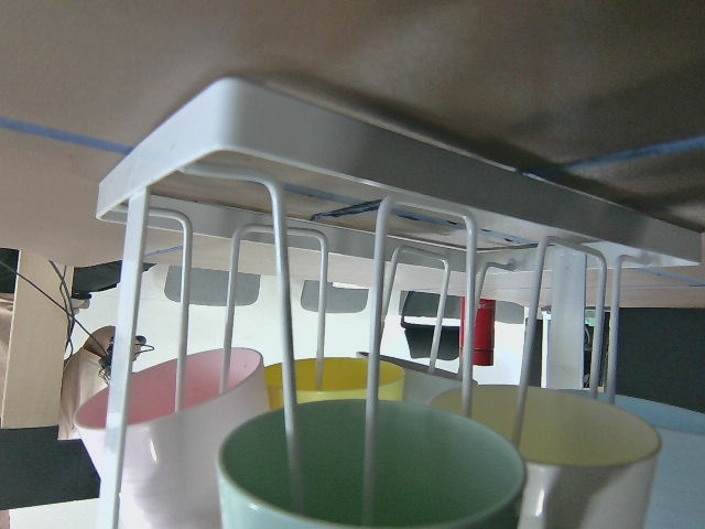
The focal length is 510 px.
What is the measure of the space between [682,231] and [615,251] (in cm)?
3.4

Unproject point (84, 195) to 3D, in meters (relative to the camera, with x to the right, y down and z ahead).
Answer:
(-0.119, -0.032, 0.227)

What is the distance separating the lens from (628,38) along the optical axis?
0.266ft

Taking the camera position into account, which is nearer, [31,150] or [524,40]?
[524,40]

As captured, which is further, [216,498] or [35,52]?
[216,498]

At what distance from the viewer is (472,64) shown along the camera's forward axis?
9.3 cm

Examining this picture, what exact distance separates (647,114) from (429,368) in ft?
0.67

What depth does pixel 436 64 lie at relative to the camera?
93 mm

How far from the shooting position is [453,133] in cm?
12.7

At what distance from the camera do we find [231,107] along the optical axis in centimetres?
10.0

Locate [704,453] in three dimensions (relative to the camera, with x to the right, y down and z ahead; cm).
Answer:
(12.5, 6.6, 18.1)

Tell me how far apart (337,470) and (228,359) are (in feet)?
0.24

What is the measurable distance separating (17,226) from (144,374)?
16.2cm

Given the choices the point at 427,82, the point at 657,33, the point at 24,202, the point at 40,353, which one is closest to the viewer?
the point at 657,33

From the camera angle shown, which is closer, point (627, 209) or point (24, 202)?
point (627, 209)

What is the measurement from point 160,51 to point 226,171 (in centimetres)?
3.5

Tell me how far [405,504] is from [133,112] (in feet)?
0.44

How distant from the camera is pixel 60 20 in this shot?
0.282 feet

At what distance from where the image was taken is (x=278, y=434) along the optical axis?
0.468ft

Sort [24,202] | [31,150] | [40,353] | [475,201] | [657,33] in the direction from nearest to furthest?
1. [657,33]
2. [475,201]
3. [31,150]
4. [24,202]
5. [40,353]

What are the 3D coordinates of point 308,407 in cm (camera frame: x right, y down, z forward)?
(-1.4, 4.3, 15.9)

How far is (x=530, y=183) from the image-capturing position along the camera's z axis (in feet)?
0.51

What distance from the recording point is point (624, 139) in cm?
12.4
